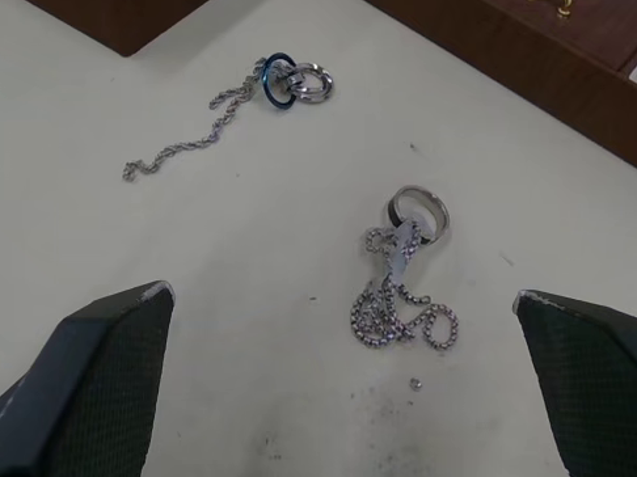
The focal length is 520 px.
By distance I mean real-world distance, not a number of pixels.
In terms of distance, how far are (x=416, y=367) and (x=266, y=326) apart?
0.045 metres

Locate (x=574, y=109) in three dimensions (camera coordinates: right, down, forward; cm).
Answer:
(10.4, -5.2, 21.0)

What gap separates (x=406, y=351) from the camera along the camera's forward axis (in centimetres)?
14.9

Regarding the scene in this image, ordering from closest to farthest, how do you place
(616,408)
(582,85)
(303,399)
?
(616,408) → (303,399) → (582,85)

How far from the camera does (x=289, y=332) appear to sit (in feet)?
0.484

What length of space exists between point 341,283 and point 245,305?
0.099 ft

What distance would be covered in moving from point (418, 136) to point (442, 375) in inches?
3.64

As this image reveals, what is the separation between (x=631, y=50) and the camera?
0.649ft

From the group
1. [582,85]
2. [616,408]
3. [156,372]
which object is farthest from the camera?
[582,85]

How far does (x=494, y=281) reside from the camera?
16.4 centimetres

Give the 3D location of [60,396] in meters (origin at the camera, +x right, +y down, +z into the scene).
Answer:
(-0.031, 0.019, 0.060)

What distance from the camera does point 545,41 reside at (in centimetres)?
20.3

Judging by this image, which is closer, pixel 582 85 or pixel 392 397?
pixel 392 397

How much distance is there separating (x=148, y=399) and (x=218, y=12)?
0.190m

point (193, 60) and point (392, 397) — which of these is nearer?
point (392, 397)

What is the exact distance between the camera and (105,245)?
155 millimetres

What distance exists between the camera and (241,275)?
0.155m

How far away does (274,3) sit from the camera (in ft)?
0.767

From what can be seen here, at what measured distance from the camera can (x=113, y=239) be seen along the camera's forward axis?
0.515 ft

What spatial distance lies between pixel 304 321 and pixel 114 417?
83 mm

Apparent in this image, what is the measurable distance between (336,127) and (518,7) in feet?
0.293

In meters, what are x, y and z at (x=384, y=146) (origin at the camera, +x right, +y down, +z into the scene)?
(0.024, -0.034, 0.191)

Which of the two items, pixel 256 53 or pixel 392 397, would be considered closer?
pixel 392 397
